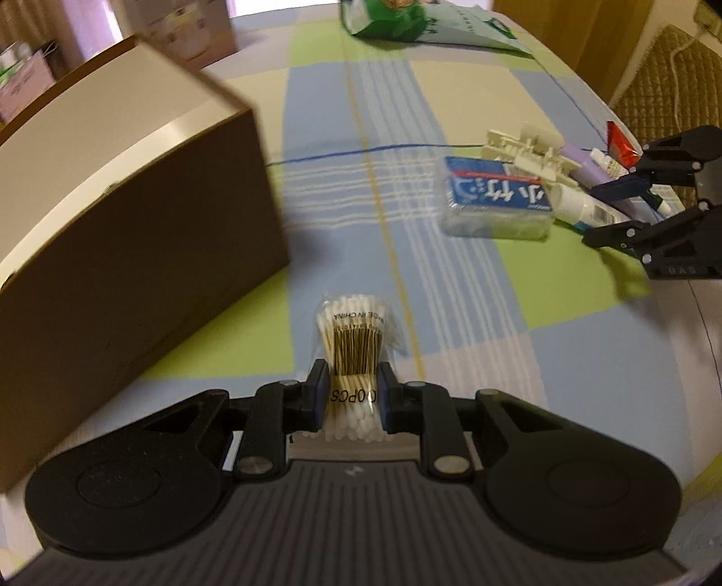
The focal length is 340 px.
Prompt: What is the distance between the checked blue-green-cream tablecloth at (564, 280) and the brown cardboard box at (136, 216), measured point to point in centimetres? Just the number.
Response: 25.6

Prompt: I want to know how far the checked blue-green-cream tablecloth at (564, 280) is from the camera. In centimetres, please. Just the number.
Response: 20.7

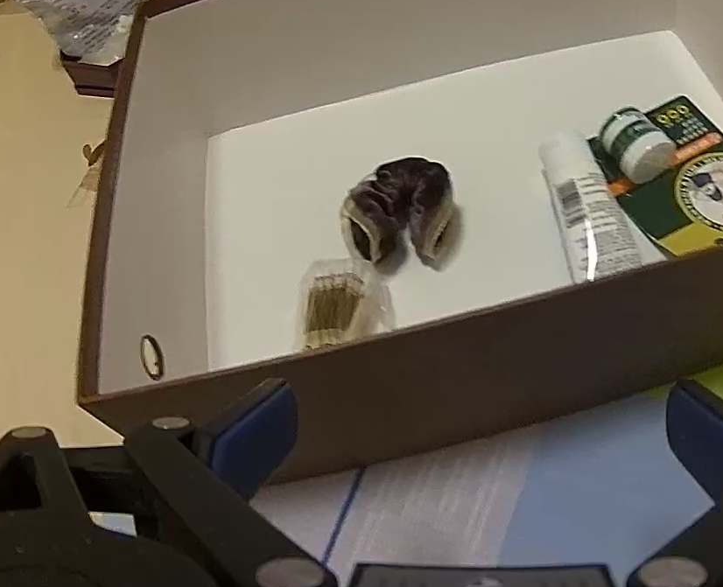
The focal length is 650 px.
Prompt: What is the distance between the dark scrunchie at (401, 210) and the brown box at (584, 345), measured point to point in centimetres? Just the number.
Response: 14.0

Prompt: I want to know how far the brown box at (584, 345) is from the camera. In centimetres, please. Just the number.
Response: 22.4

